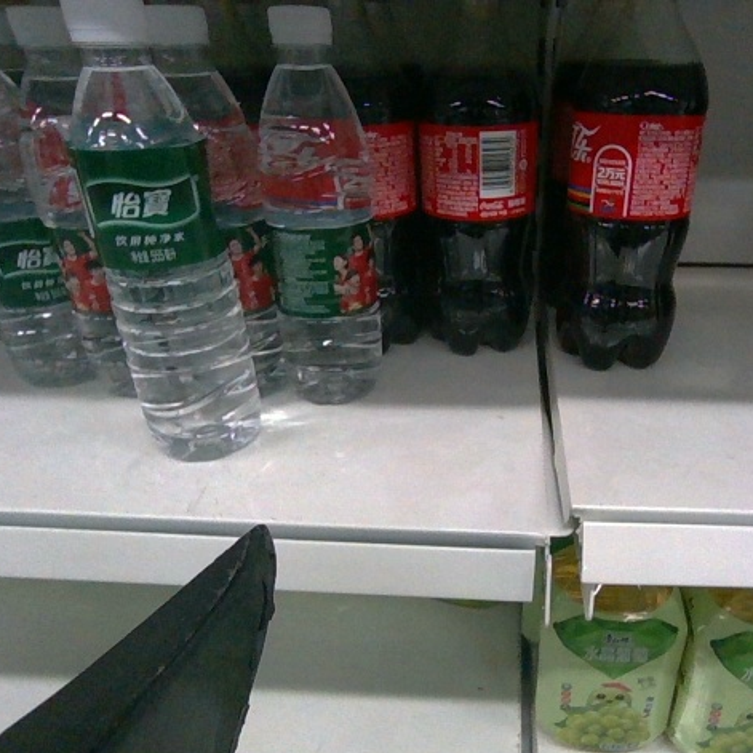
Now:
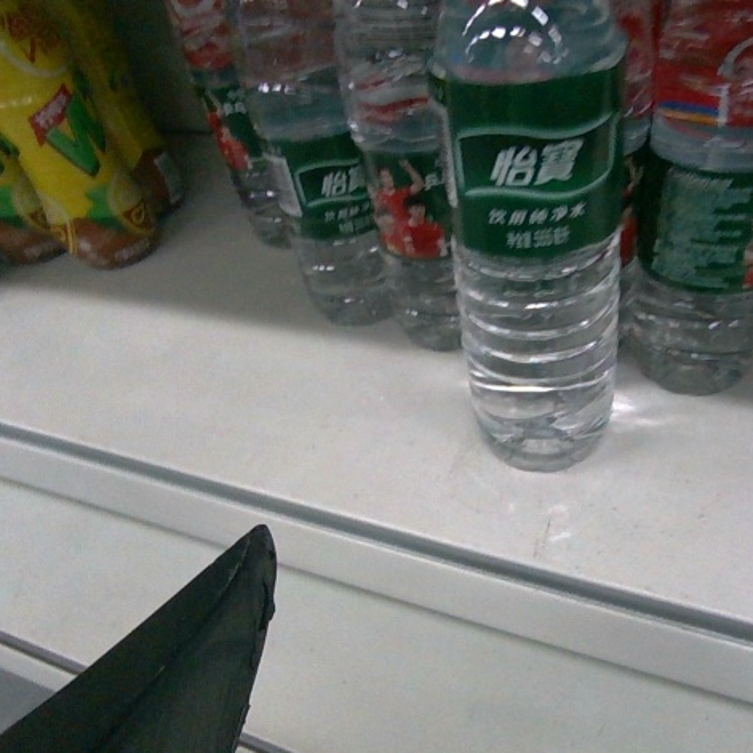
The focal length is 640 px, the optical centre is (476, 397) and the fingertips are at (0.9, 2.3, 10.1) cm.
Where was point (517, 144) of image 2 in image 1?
[124, 190]
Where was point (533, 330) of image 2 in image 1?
[166, 329]
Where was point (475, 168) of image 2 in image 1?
[100, 207]
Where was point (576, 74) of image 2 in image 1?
[158, 147]
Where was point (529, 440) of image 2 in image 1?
[187, 432]
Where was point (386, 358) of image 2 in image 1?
[83, 406]
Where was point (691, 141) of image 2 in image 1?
[282, 212]
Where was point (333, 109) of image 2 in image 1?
[23, 199]
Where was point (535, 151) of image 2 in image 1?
[138, 194]
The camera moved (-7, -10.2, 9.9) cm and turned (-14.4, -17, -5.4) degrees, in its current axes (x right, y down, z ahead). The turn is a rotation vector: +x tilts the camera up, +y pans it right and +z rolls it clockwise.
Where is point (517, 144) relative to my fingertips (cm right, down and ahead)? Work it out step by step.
Match in image 1: (124, 190)
Lens distortion: small
With the camera's turn undone = (124, 190) rotated by (14.4, 17, 5.4) degrees = (344, 2)
Shift in x = 344 - 517 = -173 px
Pixels from centre = 344 - 476 = -132 px
Depth = (focal length * move right - pixels from centre * move ahead) / shift = (640 * (-7) - (-132) * 9.9) / (-173) = (-4480 - (-1306.8)) / (-173) = -3173.2 / (-173) = 18.3 cm
Right of the camera = (x - centre x) * depth / focal length = (517 - 476) * 18.3 / 640 = 1.2 cm
Down from the camera = (y - centre y) * depth / focal length = (144 - 397) * 18.3 / 640 = -7.2 cm
From the fingertips = (right, down, depth) - fingertips = (1.2, -7.2, 18.3) - (0.9, 2.3, 10.1) = (0.3, -9.5, 8.2) cm
If I closed now, would that point be between the fingertips? no
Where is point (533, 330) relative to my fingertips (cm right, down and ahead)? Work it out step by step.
Match in image 1: (166, 329)
Lens distortion: small
With the camera's turn undone = (166, 329) rotated by (14.4, 17, 5.4) degrees = (380, 152)
Shift in y = 152 - 330 = -178 px
Pixels from centre = 152 - 397 = -245 px
Depth = (focal length * move down - pixels from centre * move ahead) / shift = (640 * (-10.2) - (-245) * 9.9) / (-178) = (-6528 - (-2425.5)) / (-178) = -4102.5 / (-178) = 23.0 cm
Right of the camera = (x - centre x) * depth / focal length = (533 - 476) * 23.0 / 640 = 2.0 cm
Down from the camera = (y - centre y) * depth / focal length = (330 - 397) * 23.0 / 640 = -2.4 cm
From the fingertips = (right, down, depth) - fingertips = (2.0, -2.4, 23.0) - (0.9, 2.3, 10.1) = (1.1, -4.7, 12.9) cm
If I closed now, would that point be between the fingertips? no
